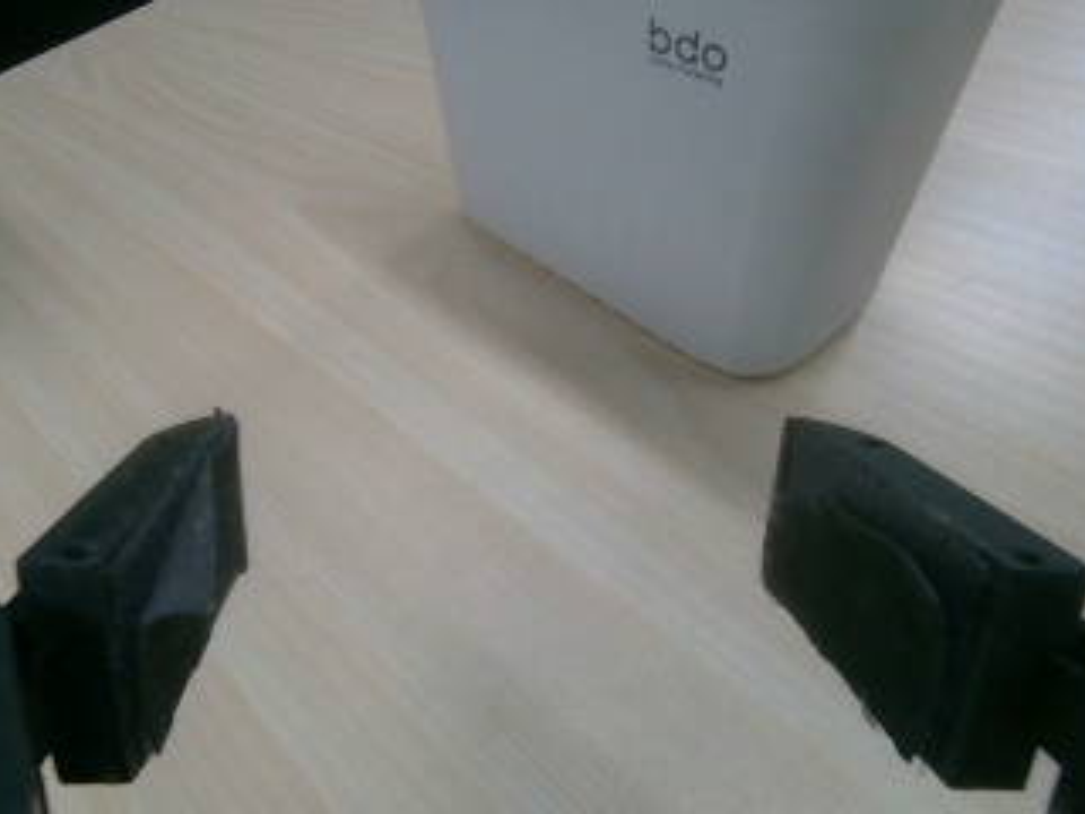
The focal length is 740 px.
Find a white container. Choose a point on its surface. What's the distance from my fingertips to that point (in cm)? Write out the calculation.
Where the fingertips would meet: pixel (494, 449), depth ≈ 11.2 cm
White container: pixel (693, 140), depth ≈ 16.7 cm
Ahead = object depth − fingertip depth = 16.7 − 11.2 = 5.5 cm
Right of the fingertips ≈ 5.0 cm
Down from the fingertips ≈ -6.7 cm
Distance = √(ahead² + right² + down²) = √(5.5² + 5.0² + (-6.7)²) = 10.0 cm
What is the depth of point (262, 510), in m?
0.214
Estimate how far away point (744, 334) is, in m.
0.199
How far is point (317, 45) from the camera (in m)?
0.404
